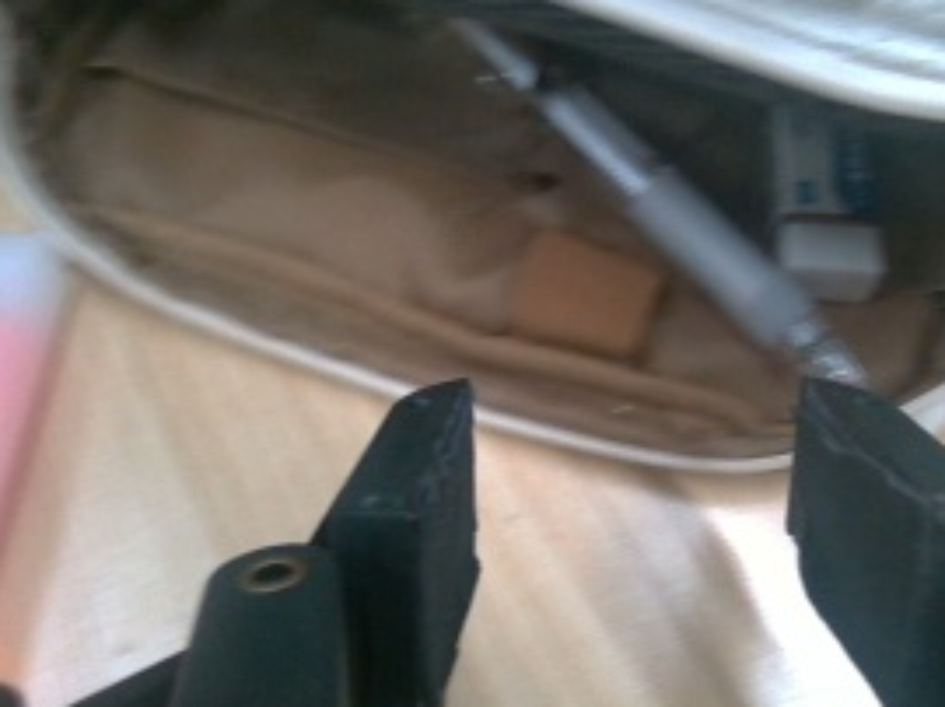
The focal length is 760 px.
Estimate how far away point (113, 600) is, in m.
0.135
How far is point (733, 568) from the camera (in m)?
0.134
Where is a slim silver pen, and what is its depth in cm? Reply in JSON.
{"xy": [757, 295], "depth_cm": 13.0}
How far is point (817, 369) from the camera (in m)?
0.130
